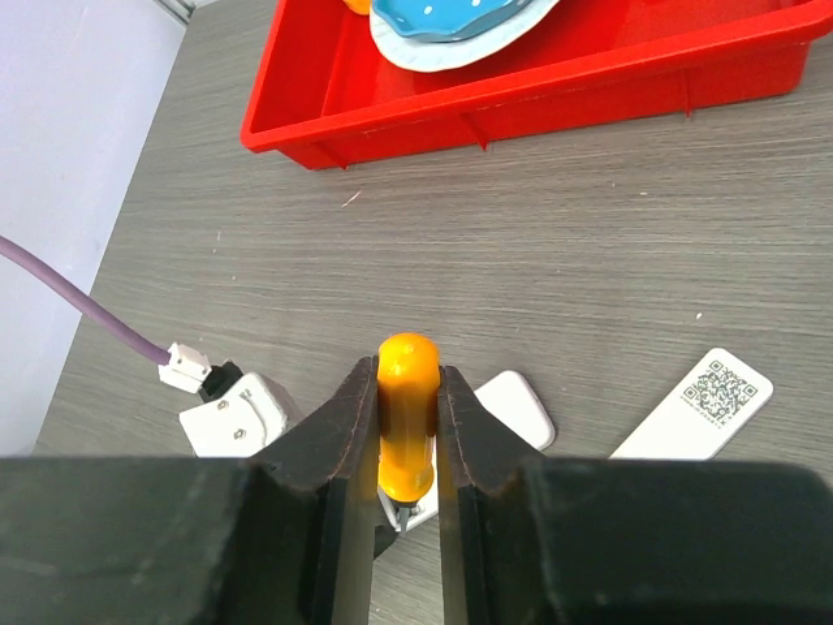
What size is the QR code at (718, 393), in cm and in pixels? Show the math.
Actual span ≈ 2.6 cm
Opposite edges: (702, 414), (734, 374)
Span in pixels = √((734 − 702)² + (414 − 374)²) = 51 px
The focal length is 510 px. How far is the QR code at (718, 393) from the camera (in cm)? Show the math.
Distance from the camera = focal length × actual span ÷ span in pixels = 510 × 2.6 ÷ 51 = 26.0 cm
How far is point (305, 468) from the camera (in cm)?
7.4
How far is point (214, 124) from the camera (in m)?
0.633
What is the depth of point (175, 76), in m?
0.723
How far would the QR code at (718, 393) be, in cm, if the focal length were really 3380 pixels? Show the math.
Distance from the camera = focal length × actual span ÷ span in pixels = 3380 × 2.6 ÷ 51 = 172.3 cm
